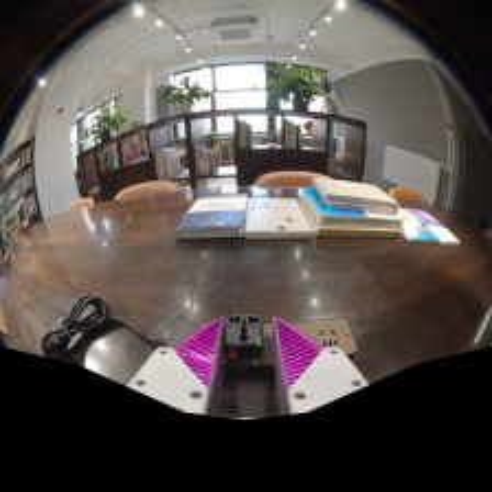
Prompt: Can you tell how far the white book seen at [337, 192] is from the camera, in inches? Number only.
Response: 17.3

